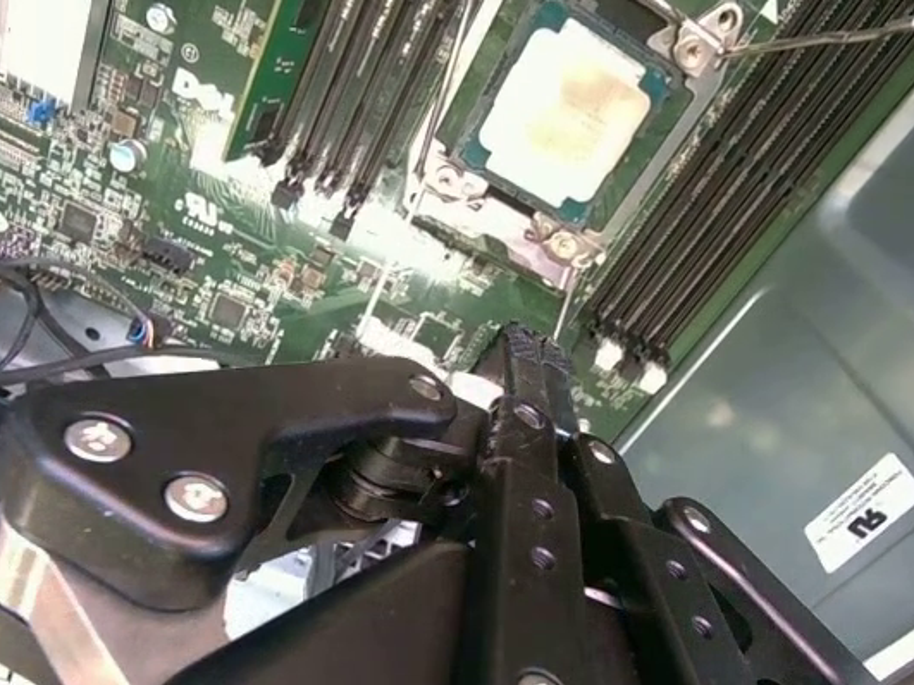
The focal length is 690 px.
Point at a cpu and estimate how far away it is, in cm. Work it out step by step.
Position in the image: (574, 112)
Opposite edges: (506, 79), (624, 150)
Apparent span = √((624 - 506)² + (150 - 79)²) = 138 px
True span ≈ 4.3 cm
Distance from the camera = focal length × true span / apparent span = 690 × 4.3 / 138 = 21.5 cm
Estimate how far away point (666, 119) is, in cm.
21.6
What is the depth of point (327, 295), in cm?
25.5
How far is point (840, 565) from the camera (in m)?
0.164
